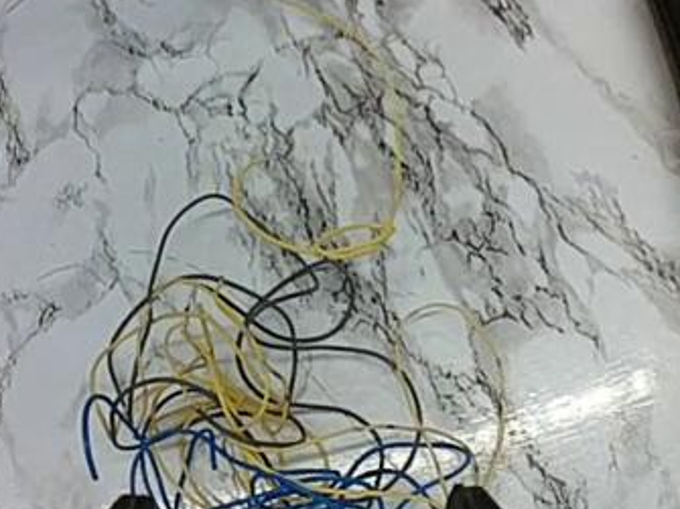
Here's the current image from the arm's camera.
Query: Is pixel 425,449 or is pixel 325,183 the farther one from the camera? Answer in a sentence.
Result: Pixel 325,183 sits farther back.
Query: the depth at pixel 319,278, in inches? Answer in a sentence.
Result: It's about 12 inches away.
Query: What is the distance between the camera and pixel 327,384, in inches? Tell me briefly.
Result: About 11 inches.
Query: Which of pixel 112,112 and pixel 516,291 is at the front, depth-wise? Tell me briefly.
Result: Pixel 516,291, I think.
